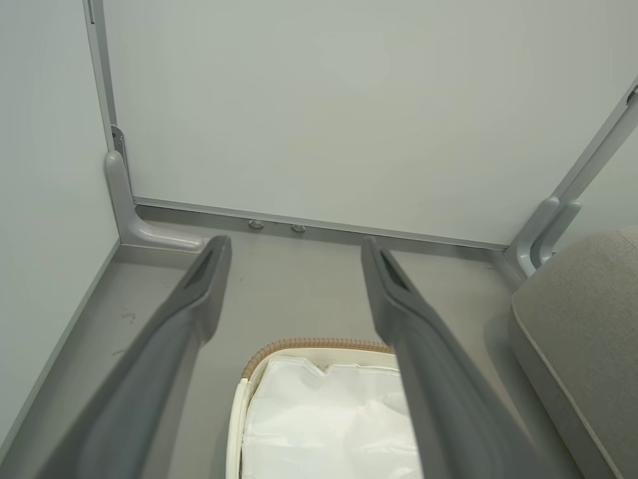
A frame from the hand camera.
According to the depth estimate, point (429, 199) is 77 centimetres from the camera.
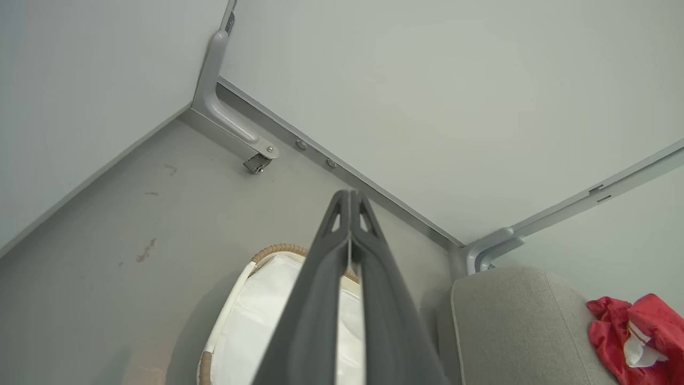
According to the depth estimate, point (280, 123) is 71 centimetres from the camera.
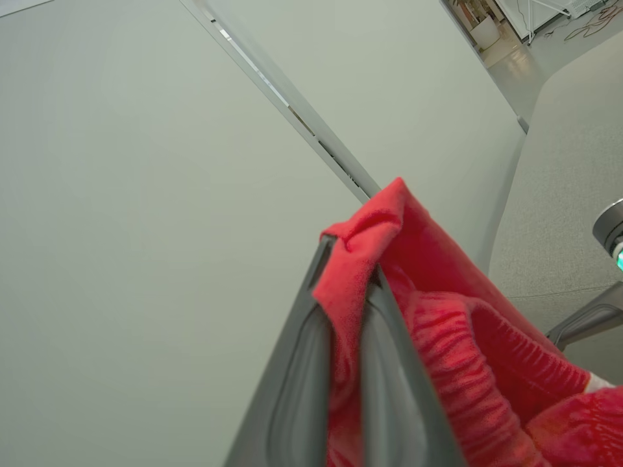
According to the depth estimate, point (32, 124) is 48 centimetres from the camera.
